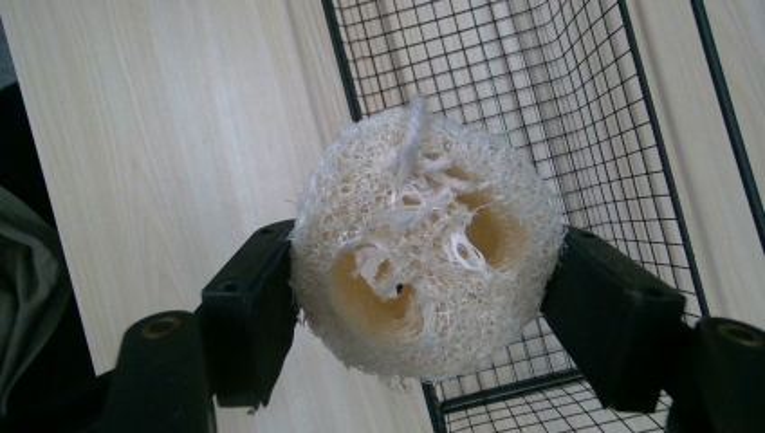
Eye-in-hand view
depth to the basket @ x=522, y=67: 0.275 metres
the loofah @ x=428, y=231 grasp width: 0.050 metres
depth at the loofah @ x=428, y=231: 0.070 metres
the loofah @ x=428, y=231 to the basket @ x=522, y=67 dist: 0.248 metres
